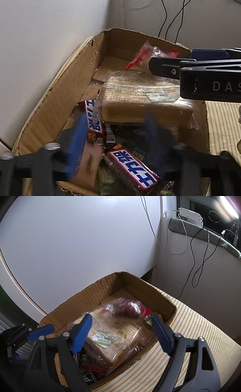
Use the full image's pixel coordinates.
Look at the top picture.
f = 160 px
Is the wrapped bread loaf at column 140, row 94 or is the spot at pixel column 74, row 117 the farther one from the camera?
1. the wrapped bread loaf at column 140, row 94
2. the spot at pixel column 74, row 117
2
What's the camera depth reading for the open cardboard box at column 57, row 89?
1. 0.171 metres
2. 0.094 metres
1
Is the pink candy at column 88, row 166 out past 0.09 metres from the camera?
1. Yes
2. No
1
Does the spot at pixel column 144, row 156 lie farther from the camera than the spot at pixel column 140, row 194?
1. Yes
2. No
1
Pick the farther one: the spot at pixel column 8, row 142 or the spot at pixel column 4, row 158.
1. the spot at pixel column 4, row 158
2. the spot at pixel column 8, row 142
2
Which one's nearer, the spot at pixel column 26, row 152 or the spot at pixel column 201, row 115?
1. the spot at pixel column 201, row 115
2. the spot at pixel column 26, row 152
2
